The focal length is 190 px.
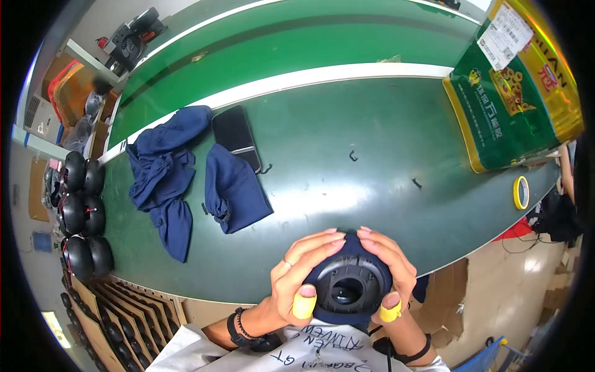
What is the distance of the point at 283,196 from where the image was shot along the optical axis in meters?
0.311

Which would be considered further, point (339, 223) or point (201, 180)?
point (201, 180)

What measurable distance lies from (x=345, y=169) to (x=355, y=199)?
5.0 centimetres

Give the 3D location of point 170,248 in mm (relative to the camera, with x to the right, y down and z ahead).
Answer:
(-272, 146, 310)

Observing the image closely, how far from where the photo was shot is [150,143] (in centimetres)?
29.0

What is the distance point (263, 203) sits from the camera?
305 mm

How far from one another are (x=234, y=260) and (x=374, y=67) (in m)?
0.472

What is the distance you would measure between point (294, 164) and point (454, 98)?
1.264 ft

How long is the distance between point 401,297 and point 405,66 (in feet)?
1.475

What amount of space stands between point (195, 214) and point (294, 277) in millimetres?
239

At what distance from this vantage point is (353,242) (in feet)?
0.688

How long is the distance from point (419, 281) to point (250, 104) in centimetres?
119.0

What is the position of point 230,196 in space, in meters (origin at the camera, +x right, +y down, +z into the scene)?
(-0.114, 0.029, 0.299)

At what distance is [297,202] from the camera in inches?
12.11

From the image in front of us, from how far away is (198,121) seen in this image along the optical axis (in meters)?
0.327

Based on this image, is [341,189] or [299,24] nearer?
[341,189]

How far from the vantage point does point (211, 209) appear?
275 mm

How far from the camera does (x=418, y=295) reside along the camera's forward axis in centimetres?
84.0

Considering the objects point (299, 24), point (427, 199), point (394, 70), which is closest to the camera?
point (427, 199)

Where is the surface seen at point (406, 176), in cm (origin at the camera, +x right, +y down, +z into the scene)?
(18.4, -0.5, 29.3)

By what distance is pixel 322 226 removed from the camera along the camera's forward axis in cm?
29.6

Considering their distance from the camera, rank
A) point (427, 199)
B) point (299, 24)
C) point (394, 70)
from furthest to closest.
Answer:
1. point (299, 24)
2. point (394, 70)
3. point (427, 199)

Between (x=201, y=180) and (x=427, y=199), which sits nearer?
(x=427, y=199)
